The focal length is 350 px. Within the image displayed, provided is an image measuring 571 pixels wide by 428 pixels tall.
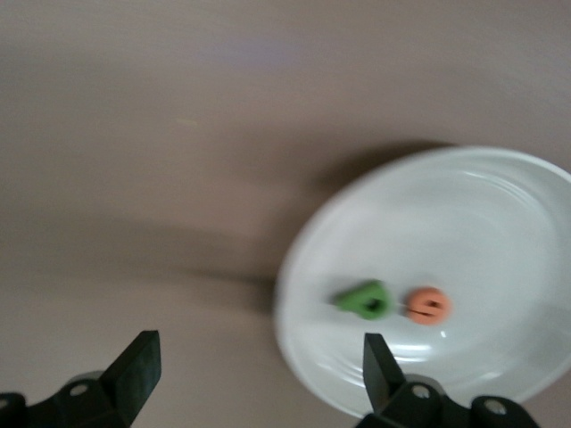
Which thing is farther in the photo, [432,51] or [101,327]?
[101,327]

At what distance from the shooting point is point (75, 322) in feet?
0.76

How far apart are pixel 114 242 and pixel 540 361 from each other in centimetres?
28.2

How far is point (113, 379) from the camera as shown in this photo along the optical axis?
0.372 feet

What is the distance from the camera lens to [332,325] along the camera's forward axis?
227 millimetres

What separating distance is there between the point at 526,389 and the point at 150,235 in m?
0.26

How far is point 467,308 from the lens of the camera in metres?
0.23

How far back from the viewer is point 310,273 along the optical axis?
21.0 cm

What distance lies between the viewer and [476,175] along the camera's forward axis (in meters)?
0.19

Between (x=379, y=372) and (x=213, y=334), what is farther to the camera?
(x=213, y=334)

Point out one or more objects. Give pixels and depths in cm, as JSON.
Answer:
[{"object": "beige plate", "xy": [500, 205], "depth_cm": 19.6}]

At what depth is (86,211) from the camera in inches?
7.97

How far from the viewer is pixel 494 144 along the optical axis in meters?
0.19

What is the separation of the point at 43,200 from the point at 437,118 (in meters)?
0.23

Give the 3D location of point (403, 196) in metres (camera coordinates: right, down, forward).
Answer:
(0.065, -0.011, 0.194)

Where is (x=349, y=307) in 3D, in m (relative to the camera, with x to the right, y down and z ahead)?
(0.039, 0.058, 0.217)

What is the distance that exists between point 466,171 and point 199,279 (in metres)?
0.17

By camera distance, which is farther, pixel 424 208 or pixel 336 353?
pixel 336 353
